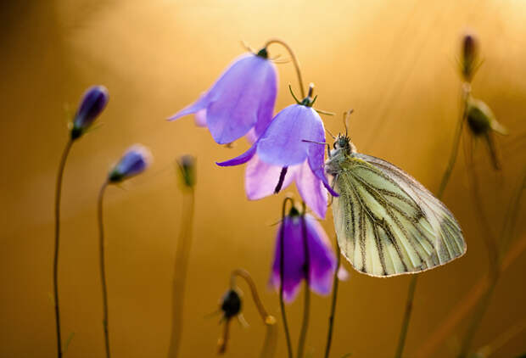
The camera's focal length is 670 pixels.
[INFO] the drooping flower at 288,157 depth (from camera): 4.1 in.
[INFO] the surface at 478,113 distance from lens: 5.0 in.
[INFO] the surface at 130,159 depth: 4.9 in.
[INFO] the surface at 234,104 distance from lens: 4.5 in.
